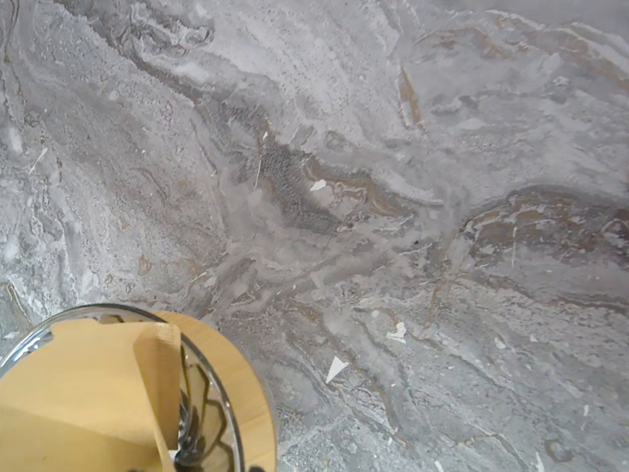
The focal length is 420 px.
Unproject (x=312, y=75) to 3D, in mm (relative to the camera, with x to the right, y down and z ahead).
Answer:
(-7, -129, 377)

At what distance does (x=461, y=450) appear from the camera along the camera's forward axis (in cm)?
29.7

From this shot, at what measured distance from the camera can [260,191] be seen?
34.7cm

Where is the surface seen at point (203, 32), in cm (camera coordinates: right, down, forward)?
(-10.8, -18.3, 39.3)

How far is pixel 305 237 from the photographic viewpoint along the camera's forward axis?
1.101 ft

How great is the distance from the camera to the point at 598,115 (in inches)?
14.24

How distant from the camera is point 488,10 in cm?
38.9

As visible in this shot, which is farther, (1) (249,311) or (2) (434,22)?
(2) (434,22)

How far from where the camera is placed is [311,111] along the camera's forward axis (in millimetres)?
367

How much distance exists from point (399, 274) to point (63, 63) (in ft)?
1.239

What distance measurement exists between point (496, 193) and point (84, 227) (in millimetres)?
329

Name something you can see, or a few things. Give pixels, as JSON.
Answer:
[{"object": "dripper", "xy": [210, 471]}]

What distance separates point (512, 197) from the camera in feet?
1.132

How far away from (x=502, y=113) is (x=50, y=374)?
1.148 ft

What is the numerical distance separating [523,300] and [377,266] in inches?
3.59

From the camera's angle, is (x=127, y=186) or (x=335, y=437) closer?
(x=335, y=437)

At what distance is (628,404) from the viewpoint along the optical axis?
1.010 ft

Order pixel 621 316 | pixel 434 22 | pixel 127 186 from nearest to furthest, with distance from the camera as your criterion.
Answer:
pixel 621 316 → pixel 127 186 → pixel 434 22
